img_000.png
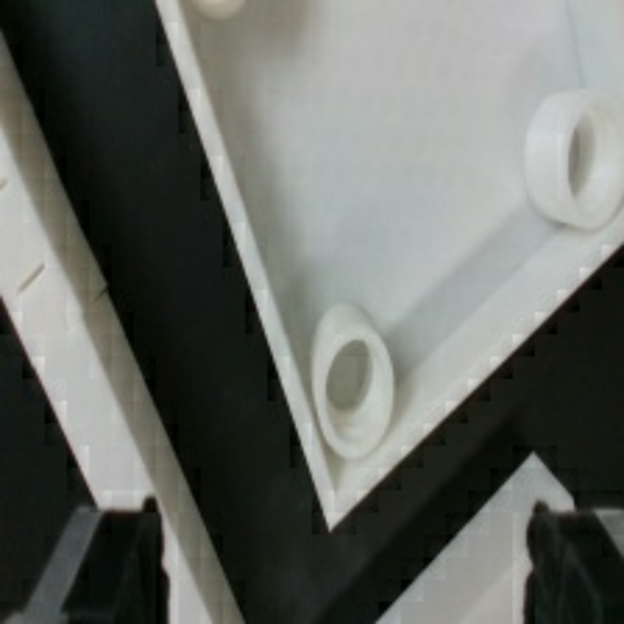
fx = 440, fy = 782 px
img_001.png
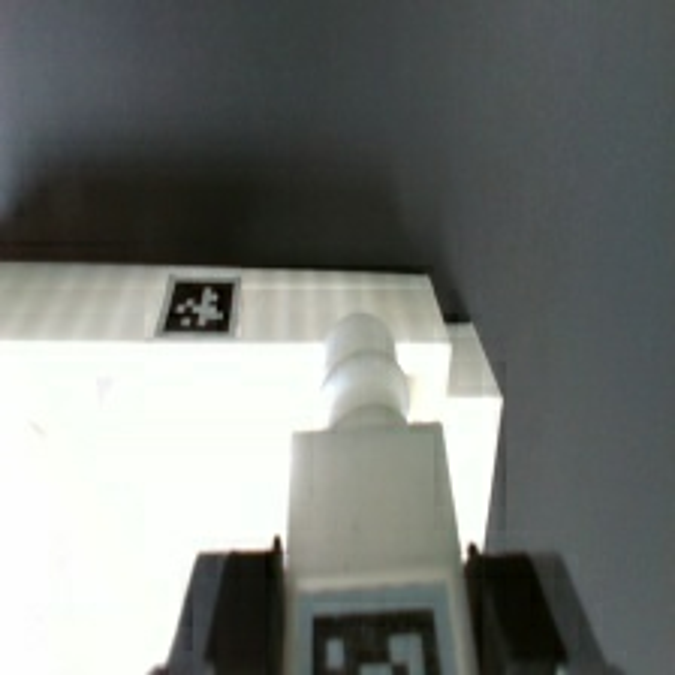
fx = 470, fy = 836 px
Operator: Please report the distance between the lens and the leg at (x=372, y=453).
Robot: Estimated at 8.8 centimetres.
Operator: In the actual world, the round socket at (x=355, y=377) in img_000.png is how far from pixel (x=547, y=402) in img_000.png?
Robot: I'd say 10.1 centimetres.
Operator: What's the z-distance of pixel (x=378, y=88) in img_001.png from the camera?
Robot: 15.9 centimetres, roughly.
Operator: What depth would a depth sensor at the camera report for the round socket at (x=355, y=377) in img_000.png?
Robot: Somewhere near 20.9 centimetres.
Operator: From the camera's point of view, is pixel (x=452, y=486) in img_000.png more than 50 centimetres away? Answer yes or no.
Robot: No.
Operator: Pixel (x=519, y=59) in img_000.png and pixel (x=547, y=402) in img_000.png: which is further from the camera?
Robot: The more distant is pixel (x=547, y=402) in img_000.png.
